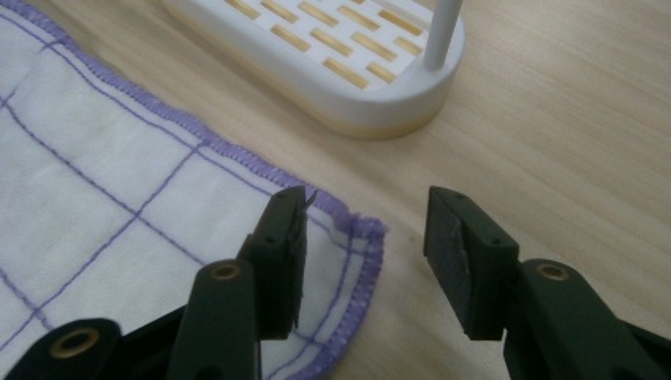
Guess how far the point at (606, 108) is from the lens. 14.1 cm
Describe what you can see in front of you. My two dark gripper fingers are open near the corner of a white cloth with purple lines and a purple stitched border, lying on a light wooden surface beside a white slotted plastic object with an upright post.
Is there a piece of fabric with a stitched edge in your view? Yes, a piece of fabric with a stitched edge is in view.
Which object has the greater depth, the point at (21, 296) or the point at (568, 26)? the point at (568, 26)
Say the depth of the point at (619, 130). 13.7 cm
Looking from the camera, how much further away is the point at (45, 79) than the cloth at pixel (119, 182)? 2.5 cm
